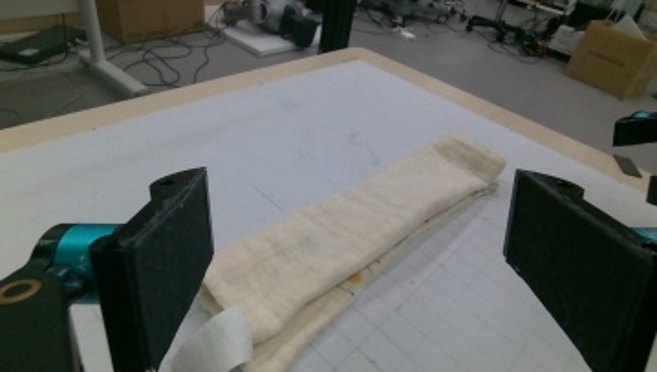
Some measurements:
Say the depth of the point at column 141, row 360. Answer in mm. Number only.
68
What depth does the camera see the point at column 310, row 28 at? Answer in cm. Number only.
234.0
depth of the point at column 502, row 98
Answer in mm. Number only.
2331
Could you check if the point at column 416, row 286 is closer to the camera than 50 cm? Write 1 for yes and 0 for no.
1
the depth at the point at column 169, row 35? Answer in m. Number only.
2.297
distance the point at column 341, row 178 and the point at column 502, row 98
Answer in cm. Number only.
226.5
